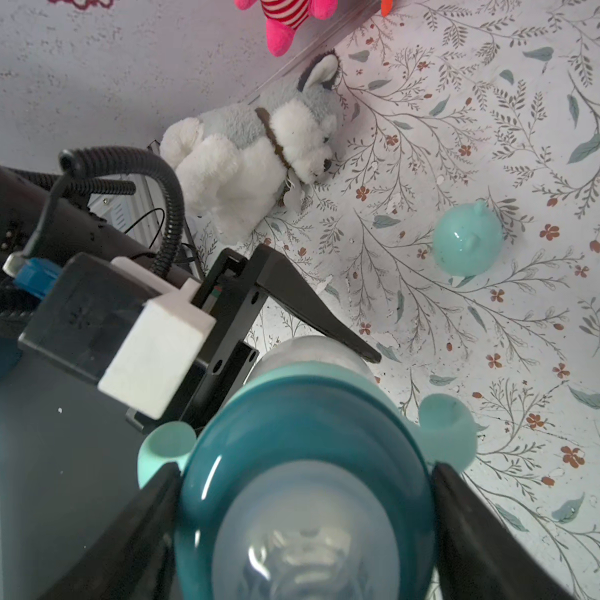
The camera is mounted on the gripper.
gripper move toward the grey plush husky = left: 3.5 inches, up: 2.1 inches, forward: 13.8 inches
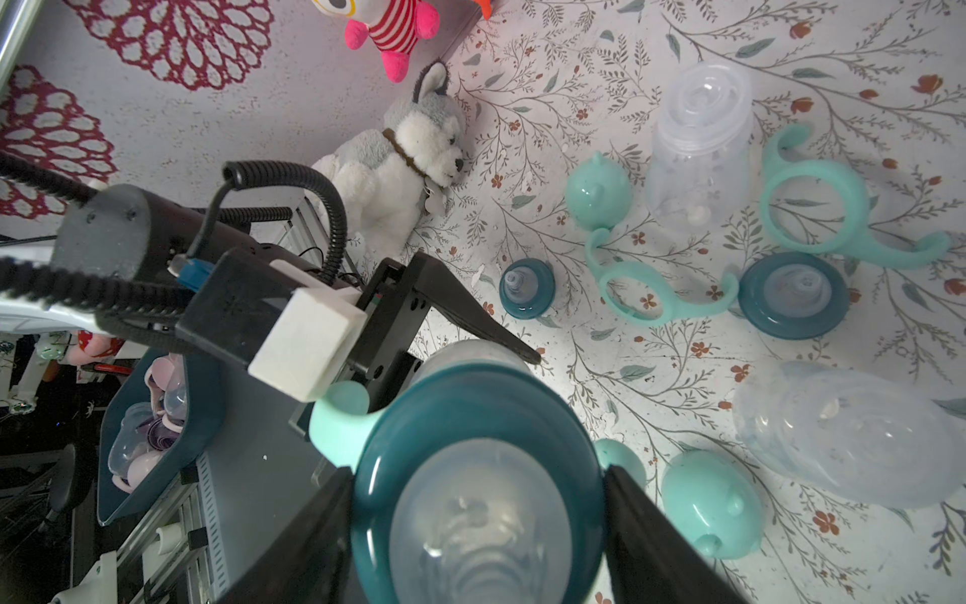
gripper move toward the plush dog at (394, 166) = left: 4.4 inches, up: 1.3 inches, forward: 15.3 inches
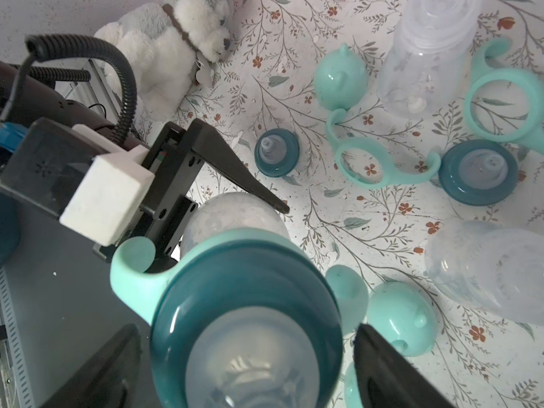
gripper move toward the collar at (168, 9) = left: 4.8 inches, up: 5.4 inches, forward: 15.9 inches
